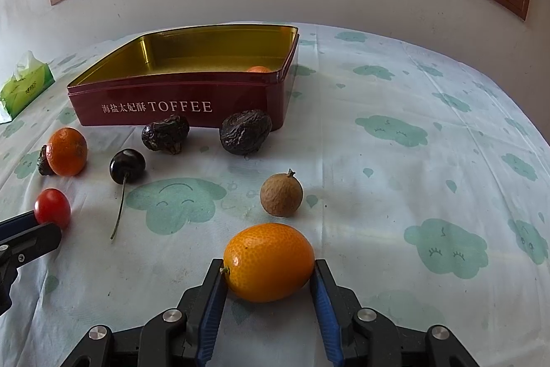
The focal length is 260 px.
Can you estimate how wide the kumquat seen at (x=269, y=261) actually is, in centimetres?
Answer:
3.9cm
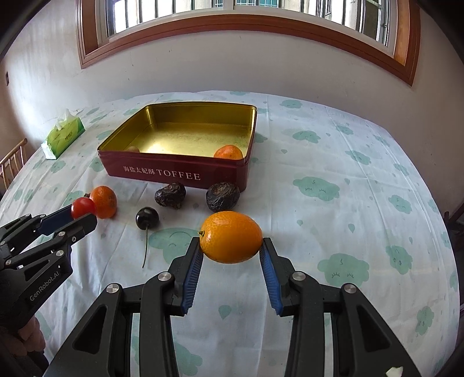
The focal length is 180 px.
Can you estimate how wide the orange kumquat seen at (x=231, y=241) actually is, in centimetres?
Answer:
4.0cm
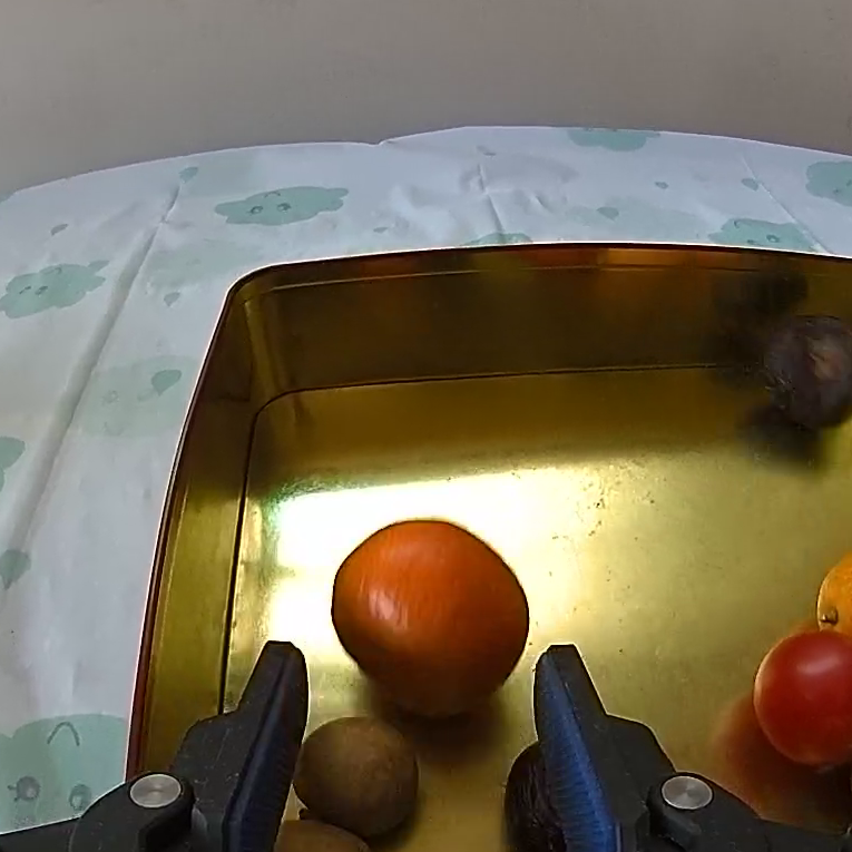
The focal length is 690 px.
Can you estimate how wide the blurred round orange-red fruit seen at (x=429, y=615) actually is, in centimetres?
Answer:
4.0cm
